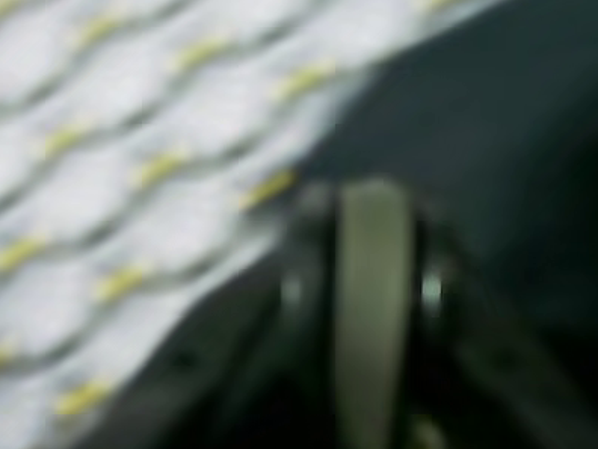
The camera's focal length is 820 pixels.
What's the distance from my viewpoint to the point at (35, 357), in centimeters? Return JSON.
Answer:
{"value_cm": 19}
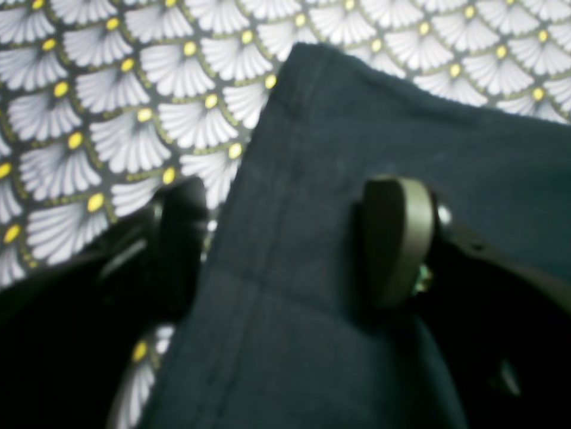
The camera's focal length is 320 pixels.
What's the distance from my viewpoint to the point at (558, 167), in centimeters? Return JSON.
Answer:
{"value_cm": 13}
